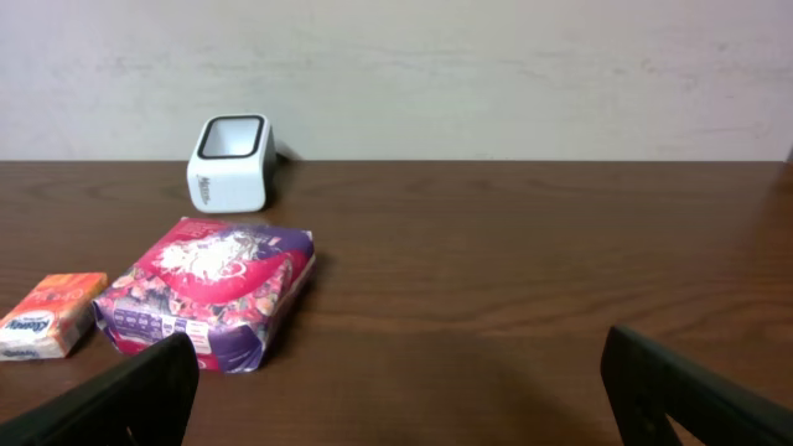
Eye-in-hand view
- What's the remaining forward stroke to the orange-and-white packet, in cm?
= 16.1
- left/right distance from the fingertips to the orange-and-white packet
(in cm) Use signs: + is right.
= -25.7
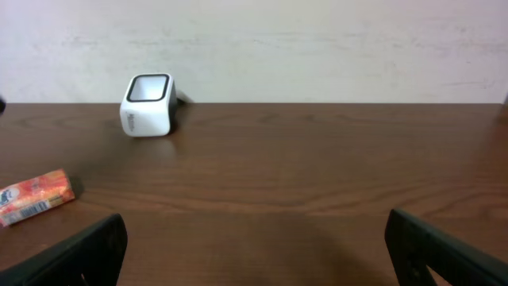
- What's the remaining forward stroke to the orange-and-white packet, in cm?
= 18.0
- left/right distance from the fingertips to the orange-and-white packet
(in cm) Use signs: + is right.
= -26.2
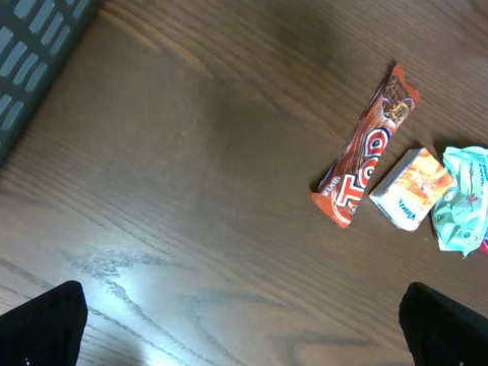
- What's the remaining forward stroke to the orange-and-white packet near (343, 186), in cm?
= 22.0
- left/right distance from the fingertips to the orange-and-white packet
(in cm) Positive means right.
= 9.8
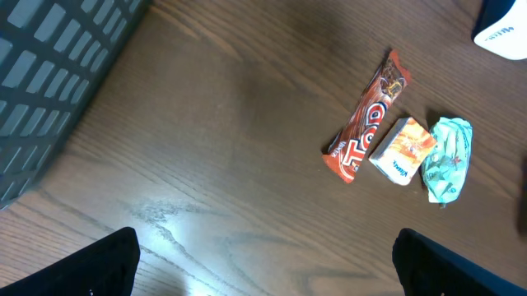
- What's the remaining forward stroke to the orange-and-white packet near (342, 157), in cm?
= 22.2
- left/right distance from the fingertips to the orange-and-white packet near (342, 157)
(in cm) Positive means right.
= 9.6
